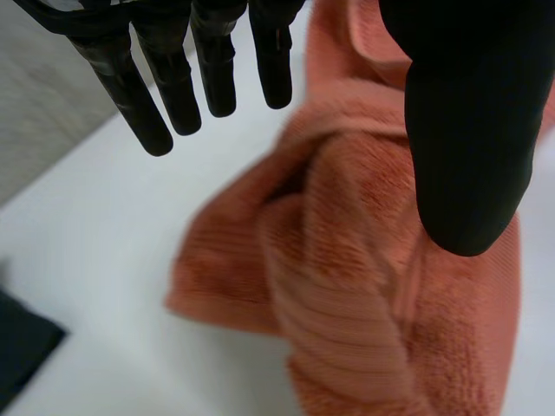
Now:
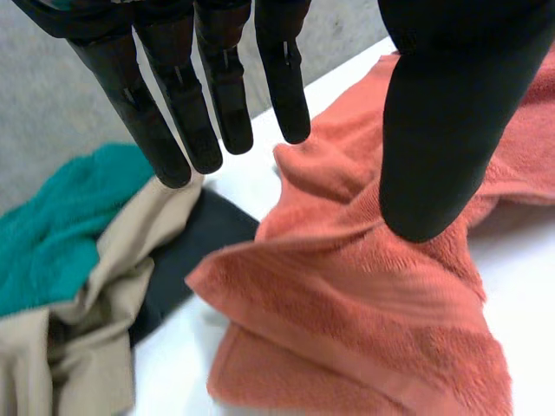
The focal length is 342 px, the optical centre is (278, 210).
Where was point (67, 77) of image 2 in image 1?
out of view
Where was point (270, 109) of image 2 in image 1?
[83, 143]
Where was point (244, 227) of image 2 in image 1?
[33, 334]
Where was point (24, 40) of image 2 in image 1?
out of view
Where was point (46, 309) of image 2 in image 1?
out of view
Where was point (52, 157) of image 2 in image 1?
out of view
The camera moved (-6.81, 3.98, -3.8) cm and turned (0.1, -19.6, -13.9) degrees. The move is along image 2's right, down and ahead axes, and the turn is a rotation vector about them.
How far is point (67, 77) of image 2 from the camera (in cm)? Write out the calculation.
In image 1: out of view, so can't triangulate
Estimated depth: about 53.4 cm
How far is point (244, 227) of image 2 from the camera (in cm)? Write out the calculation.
In image 1: (33, 334)
Lens distortion: small
With the camera's turn undone = (33, 334) rotated by (-0.1, 19.6, 13.9) degrees = (161, 275)
Parallax in x = 161 - 244 = -83 px
Pixels from centre = 161 - 278 = -117 px
Depth = (focal length * move right - pixels from centre * move ahead) / parallax = (342 * (-6.81) - (-117) * (-3.8)) / (-83) = (-2329.02 - 444.6) / (-83) = -2773.62 / (-83) = 33.4 cm
